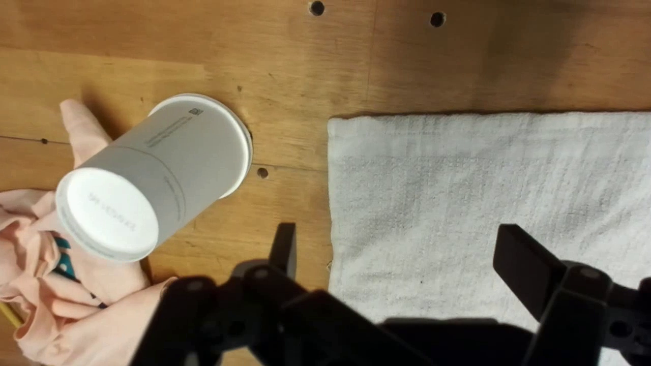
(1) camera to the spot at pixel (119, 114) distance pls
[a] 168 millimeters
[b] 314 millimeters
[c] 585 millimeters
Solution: [b] 314 millimeters
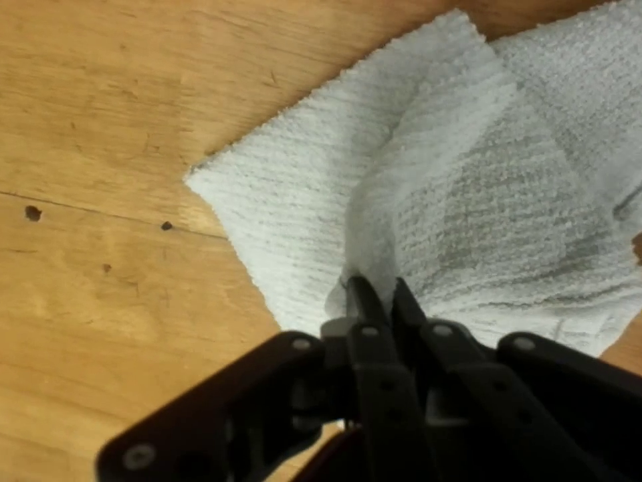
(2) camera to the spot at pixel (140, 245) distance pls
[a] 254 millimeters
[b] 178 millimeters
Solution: [a] 254 millimeters
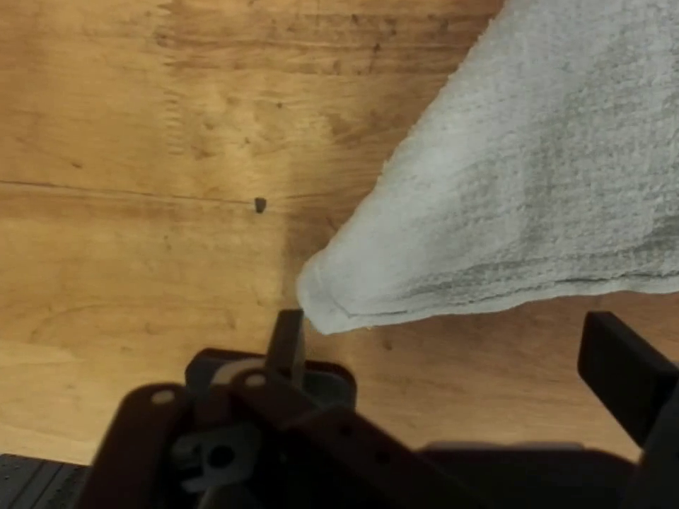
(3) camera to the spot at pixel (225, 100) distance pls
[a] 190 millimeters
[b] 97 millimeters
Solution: [a] 190 millimeters
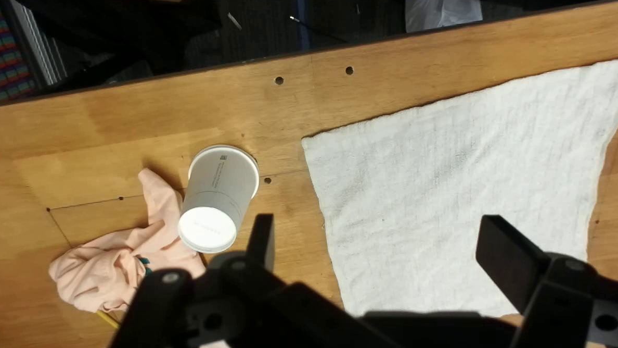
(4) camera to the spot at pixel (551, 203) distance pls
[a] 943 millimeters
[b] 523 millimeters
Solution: [b] 523 millimeters
